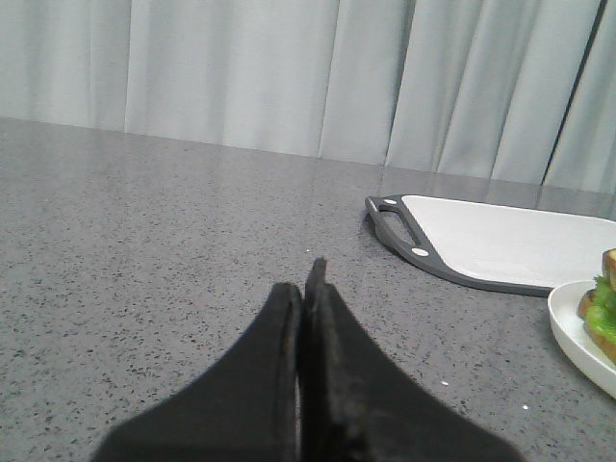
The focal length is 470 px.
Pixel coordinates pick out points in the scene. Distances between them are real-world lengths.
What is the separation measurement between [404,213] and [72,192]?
359 mm

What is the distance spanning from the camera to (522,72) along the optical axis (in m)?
0.764

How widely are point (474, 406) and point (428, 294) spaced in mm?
123

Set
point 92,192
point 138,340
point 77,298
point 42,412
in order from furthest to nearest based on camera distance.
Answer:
1. point 92,192
2. point 77,298
3. point 138,340
4. point 42,412

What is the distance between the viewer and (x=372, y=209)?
0.496 meters

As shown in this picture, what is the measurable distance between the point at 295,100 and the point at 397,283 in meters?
0.446

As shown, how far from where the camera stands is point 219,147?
76.4 cm

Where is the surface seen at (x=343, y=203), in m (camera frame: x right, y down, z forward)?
(0.041, -0.007, 0.571)

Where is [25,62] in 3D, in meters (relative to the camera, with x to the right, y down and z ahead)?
(-0.431, -0.225, 0.724)

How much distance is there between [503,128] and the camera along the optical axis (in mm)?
799

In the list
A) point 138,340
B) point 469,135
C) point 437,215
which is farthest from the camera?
point 469,135

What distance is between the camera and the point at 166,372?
9.90 inches

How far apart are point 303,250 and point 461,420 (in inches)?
14.17

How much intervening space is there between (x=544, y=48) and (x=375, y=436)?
82.2cm

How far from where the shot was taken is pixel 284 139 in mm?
778

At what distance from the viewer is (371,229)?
19.60 inches

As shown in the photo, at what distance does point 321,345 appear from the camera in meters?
0.092

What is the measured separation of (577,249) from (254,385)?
526mm

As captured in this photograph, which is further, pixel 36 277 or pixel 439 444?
pixel 36 277

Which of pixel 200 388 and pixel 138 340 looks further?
pixel 138 340

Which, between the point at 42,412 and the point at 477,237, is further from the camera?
the point at 477,237

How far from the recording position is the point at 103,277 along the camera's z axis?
1.098ft

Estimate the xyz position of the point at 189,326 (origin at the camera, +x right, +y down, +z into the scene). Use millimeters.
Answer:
(-74, 72, 292)
